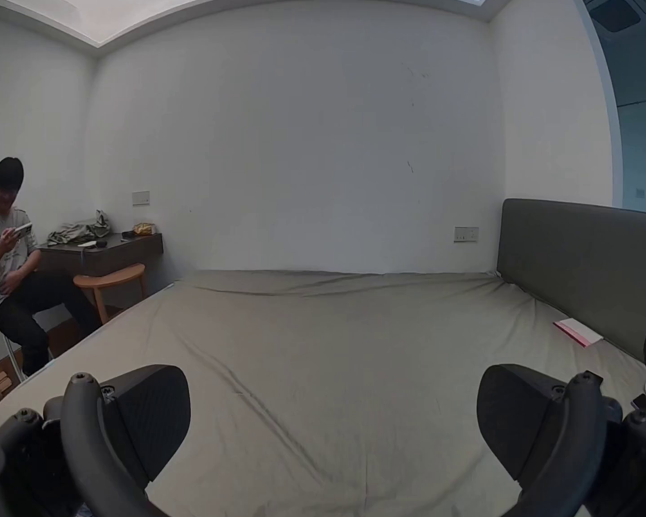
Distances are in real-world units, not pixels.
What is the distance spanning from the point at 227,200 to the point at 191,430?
51.03 inches

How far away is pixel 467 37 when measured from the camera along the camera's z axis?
1.09m

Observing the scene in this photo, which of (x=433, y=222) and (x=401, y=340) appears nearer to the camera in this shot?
(x=401, y=340)

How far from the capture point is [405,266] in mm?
1495

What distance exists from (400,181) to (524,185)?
767mm

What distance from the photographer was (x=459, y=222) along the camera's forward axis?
140.8 centimetres

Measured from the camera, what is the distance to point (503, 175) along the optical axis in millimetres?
1312

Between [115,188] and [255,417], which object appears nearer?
[255,417]

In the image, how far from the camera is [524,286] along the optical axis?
1120 millimetres

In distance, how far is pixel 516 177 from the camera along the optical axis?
1.21m

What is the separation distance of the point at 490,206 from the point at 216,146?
1.76m

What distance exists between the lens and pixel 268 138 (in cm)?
136.6

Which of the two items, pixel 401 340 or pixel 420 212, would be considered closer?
pixel 401 340

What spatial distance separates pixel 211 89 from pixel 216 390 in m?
1.65

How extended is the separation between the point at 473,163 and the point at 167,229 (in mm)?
2032

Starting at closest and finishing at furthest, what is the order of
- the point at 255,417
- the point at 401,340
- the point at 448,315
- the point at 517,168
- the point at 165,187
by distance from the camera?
the point at 255,417 < the point at 401,340 < the point at 448,315 < the point at 517,168 < the point at 165,187

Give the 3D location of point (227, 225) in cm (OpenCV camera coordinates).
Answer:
(-59.0, -19.6, 150.3)

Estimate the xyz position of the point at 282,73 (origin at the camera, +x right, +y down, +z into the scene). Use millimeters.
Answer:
(-258, -1108, 1261)

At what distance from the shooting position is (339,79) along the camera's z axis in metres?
1.25

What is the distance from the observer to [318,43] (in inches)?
47.16

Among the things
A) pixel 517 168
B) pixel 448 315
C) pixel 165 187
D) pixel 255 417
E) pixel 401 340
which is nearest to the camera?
pixel 255 417

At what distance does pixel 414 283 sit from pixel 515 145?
107.3cm

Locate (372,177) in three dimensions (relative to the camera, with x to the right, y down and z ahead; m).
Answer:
(0.282, -0.458, 1.385)
